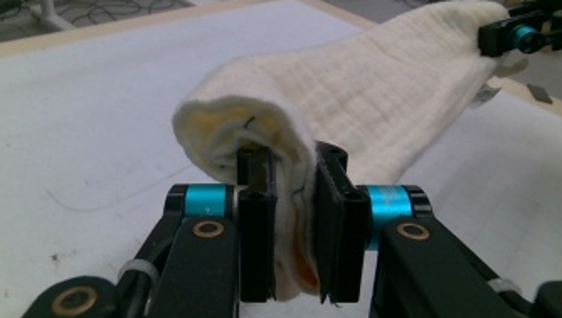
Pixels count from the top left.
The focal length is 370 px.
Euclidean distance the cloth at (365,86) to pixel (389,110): 1.9 centimetres
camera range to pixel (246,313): 19.3 centimetres
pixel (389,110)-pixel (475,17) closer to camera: Pixel (389,110)
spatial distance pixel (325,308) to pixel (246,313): 4.4 centimetres
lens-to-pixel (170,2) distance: 222.0 centimetres
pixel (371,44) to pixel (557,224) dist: 20.7 centimetres
